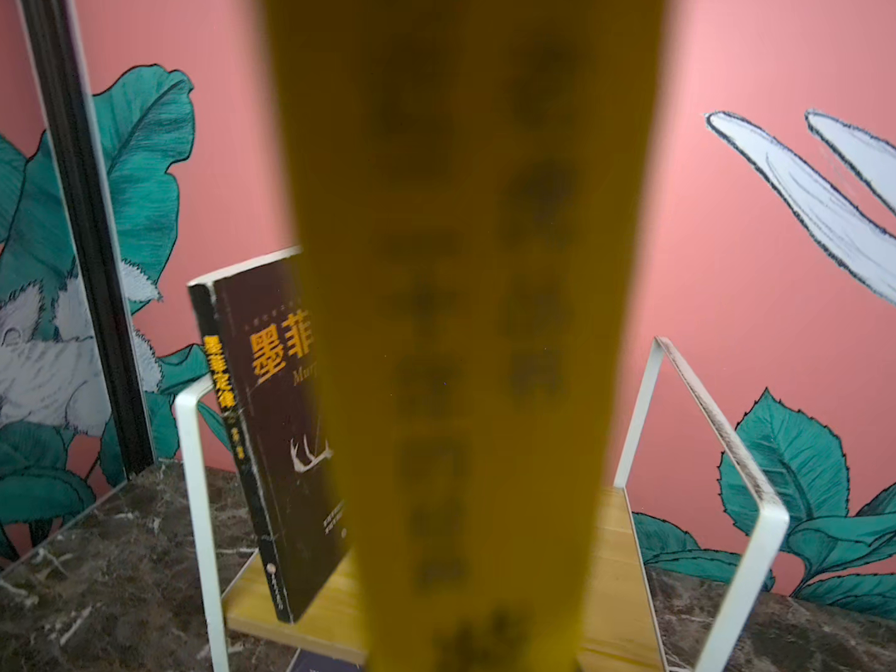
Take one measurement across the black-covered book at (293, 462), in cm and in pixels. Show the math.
Physical span ≈ 21.0 cm
Endpoints: (241, 262), (325, 581)
Span in pixels = √((325 − 241)² + (581 − 262)²) = 330 px
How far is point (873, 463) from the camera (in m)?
0.518
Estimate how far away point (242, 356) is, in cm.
22.9
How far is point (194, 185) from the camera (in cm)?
57.1
